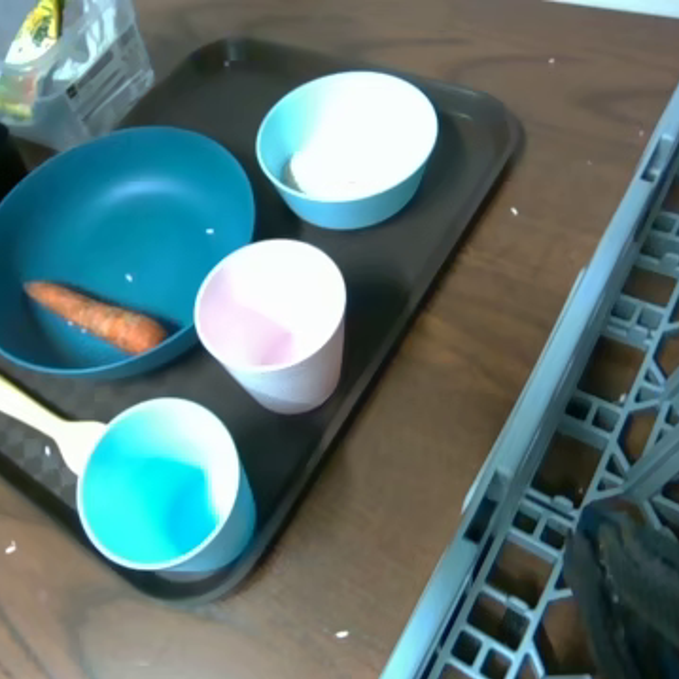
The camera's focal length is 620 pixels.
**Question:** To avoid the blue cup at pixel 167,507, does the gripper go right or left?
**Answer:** right

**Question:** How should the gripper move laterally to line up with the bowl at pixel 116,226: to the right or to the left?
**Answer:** left

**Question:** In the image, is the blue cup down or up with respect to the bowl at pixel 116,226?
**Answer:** down

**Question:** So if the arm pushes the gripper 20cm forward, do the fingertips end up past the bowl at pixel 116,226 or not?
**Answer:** no

